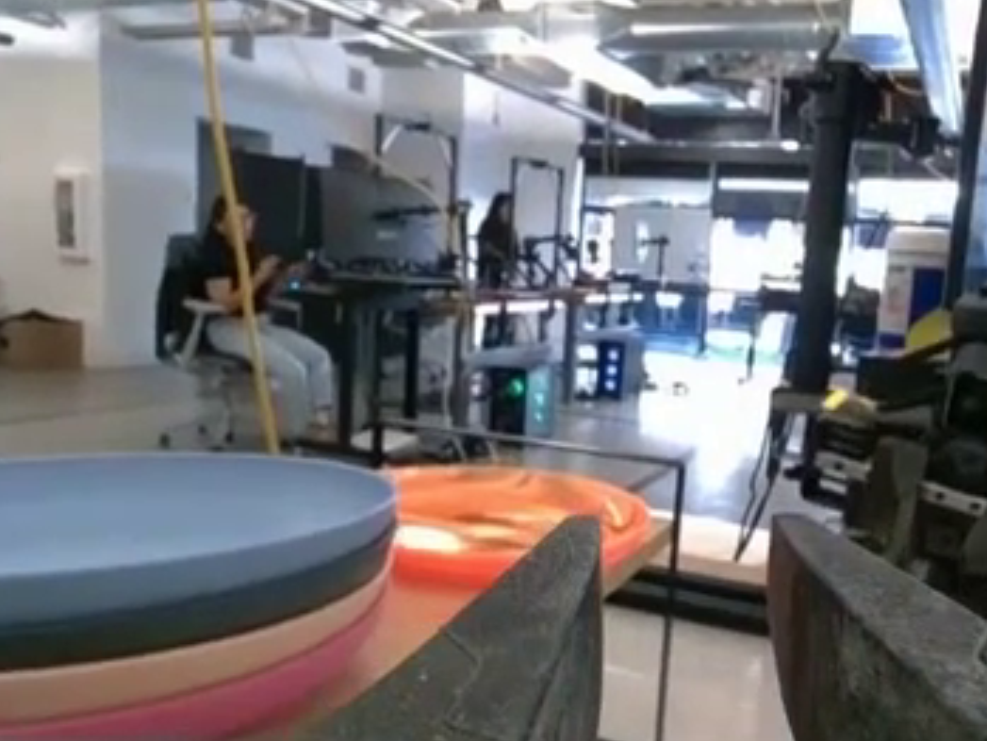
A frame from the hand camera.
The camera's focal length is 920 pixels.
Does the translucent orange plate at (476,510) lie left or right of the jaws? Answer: left
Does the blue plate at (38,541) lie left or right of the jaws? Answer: left
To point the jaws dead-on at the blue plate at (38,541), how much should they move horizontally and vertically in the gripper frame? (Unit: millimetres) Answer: left 222 millimetres, down 105 millimetres
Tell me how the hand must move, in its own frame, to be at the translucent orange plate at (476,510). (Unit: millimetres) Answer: left 82 millimetres, down 166 millimetres, forward 353 millimetres
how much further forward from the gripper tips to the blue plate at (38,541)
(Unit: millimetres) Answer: around 203 millimetres
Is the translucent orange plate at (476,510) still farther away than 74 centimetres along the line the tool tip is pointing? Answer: no
